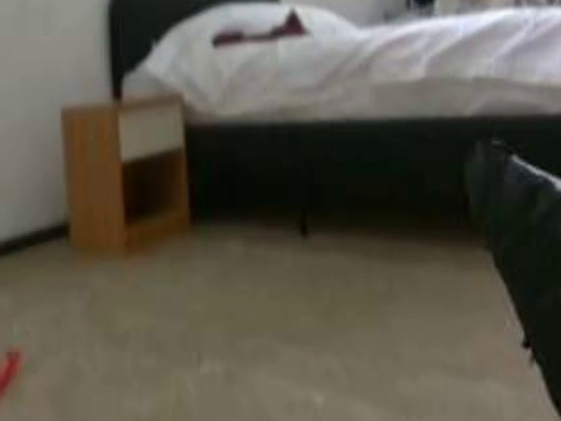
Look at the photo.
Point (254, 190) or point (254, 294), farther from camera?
point (254, 190)
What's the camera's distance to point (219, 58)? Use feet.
8.7
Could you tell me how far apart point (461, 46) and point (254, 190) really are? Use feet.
2.9
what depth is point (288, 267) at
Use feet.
7.0
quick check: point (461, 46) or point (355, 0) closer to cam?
point (461, 46)
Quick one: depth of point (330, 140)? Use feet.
7.9
